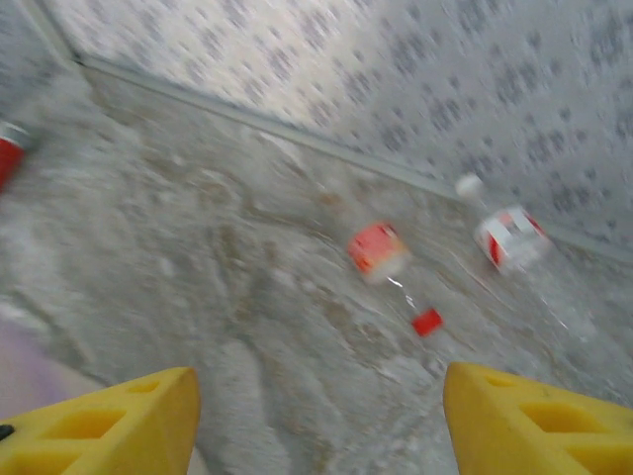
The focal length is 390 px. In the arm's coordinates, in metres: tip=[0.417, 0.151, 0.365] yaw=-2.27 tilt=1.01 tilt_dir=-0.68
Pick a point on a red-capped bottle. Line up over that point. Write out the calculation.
Red-capped bottle: pixel (381, 253)
Where the gripper would land: (337, 458)
Error right in the picture ≈ 0.056 m
Error up in the picture ≈ 0.191 m
Picture right, in the arm's axes = (cos(yaw), sin(yaw)) = (cos(-2.27), sin(-2.27)) = (-0.644, -0.765)
Picture up, in the arm's axes = (-sin(yaw), cos(yaw)) = (0.765, -0.644)
Move = error right × picture right + error up × picture up = 0.056 × (-0.644, -0.765) + 0.191 × (0.765, -0.644) = (0.110, -0.166) m
Target = tip + move = (0.417, 0.151) + (0.110, -0.166) = (0.527, -0.015) m
Distance to move = √(0.110² + (-0.166)²) = 0.199 m
Already lined up (within 0.02 m)? 0.199 ≥ 0.02, so no
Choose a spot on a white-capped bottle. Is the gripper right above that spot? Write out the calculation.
White-capped bottle: pixel (505, 237)
Where the gripper would land: (337, 458)
Error right in the picture ≈ 0.194 m
Error up in the picture ≈ 0.204 m
Picture right, in the arm's axes = (cos(yaw), sin(yaw)) = (cos(-2.27), sin(-2.27)) = (-0.644, -0.765)
Picture up, in the arm's axes = (-sin(yaw), cos(yaw)) = (0.765, -0.644)
Move = error right × picture right + error up × picture up = 0.194 × (-0.644, -0.765) + 0.204 × (0.765, -0.644) = (0.031, -0.280) m
Target = tip + move = (0.417, 0.151) + (0.031, -0.280) = (0.448, -0.129) m
Distance to move = √(0.031² + (-0.280)²) = 0.282 m
Lined up (within 0.02 m)? 0.282 ≥ 0.02, so no
